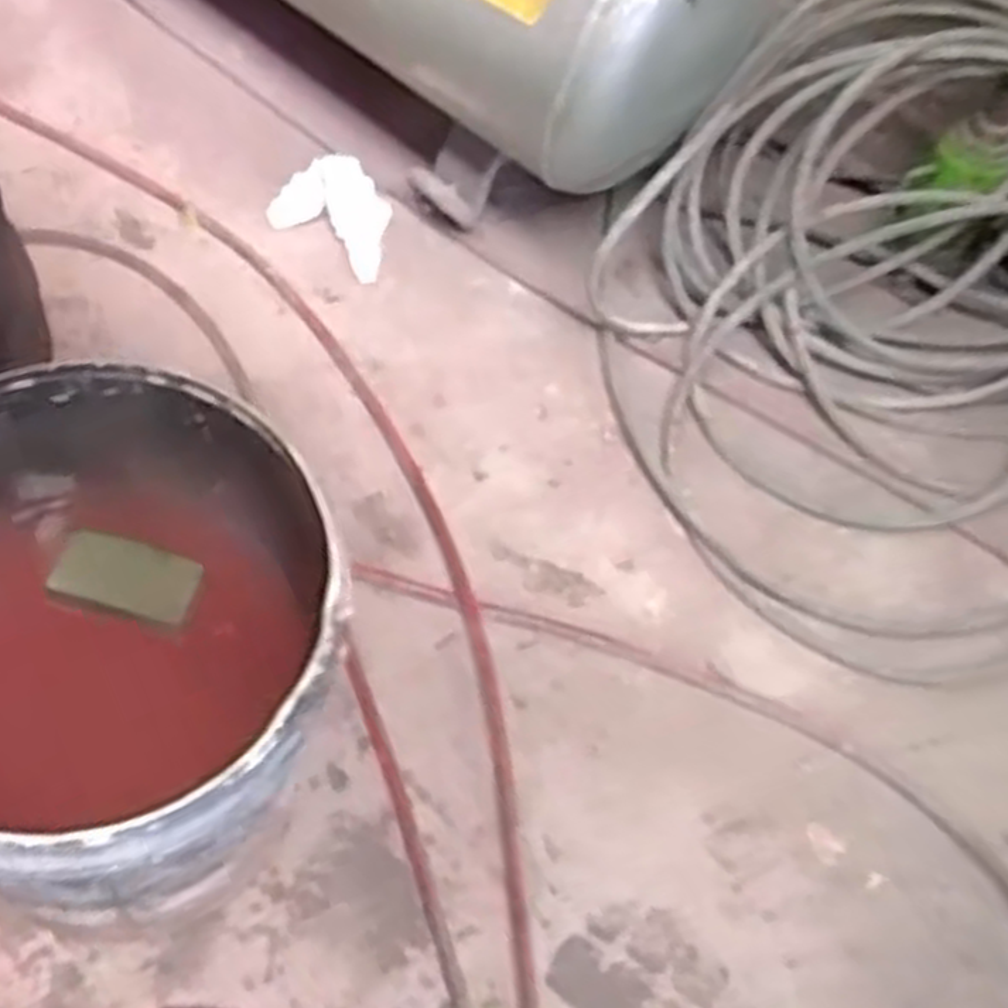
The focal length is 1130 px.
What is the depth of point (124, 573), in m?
0.765
